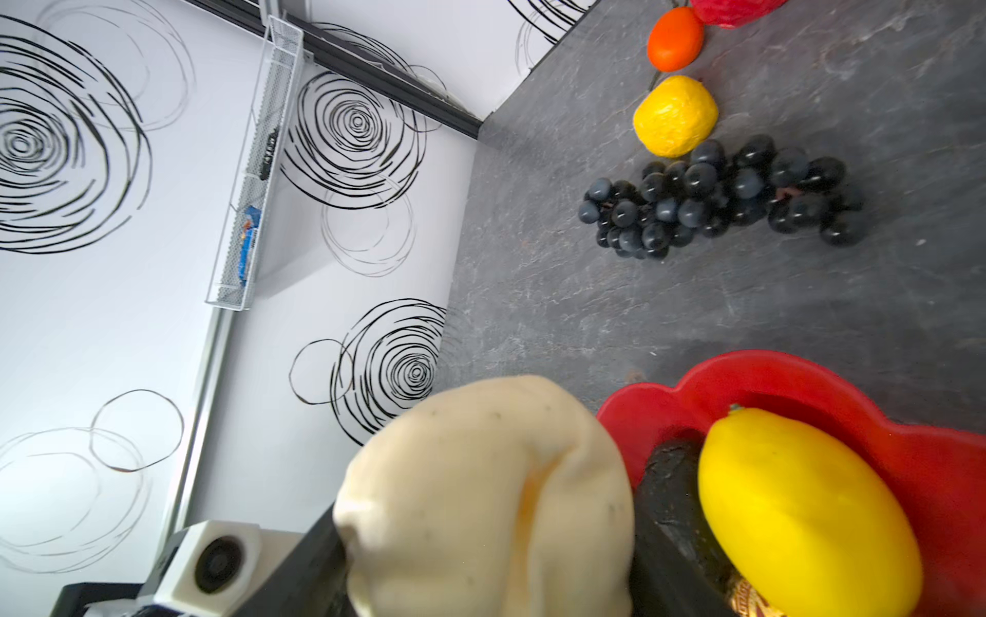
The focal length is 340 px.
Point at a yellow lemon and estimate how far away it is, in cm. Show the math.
Position in the image: (806, 517)
Edges: (746, 577), (869, 466)
Span in the image = sqrt((869 - 746)^2 + (577 - 466)^2) = 166 px
Physical span ≈ 6.7 cm
Distance from the camera = focal length * physical span / span in the image = 340 * 6.7 / 166 = 13.7 cm
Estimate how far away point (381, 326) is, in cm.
73.5
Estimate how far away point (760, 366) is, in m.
0.171
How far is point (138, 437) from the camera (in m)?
0.562
